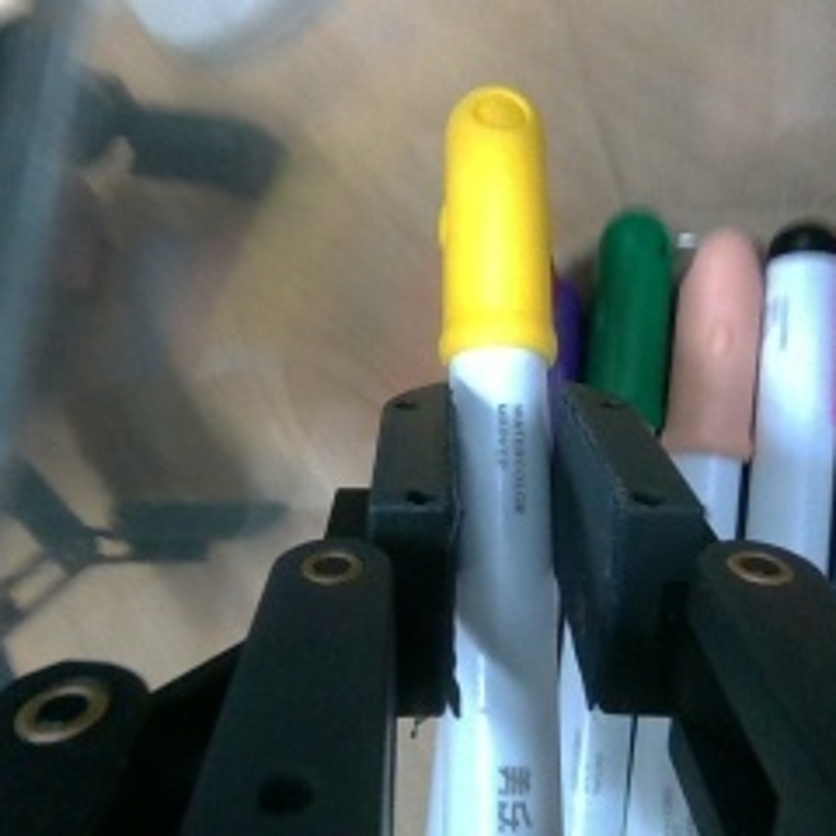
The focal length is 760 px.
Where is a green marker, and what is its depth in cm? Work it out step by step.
Position in the image: (635, 252)
Edges: (595, 317), (671, 324)
Apparent size = √((671 - 595)² + (324 - 317)²) = 76 px
Actual size ≈ 1.6 cm
Depth = focal length · actual size / apparent size = 760 · 1.6 / 76 = 16.0 cm
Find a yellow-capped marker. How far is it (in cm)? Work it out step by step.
Position in the image: (496, 210)
Edges: (440, 224), (548, 224)
Apparent size = 548 - 440 = 108 px
Actual size ≈ 1.9 cm
Depth = focal length · actual size / apparent size = 760 · 1.9 / 108 = 13.4 cm
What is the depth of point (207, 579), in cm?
20.7
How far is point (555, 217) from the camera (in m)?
0.189
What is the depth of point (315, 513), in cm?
19.9
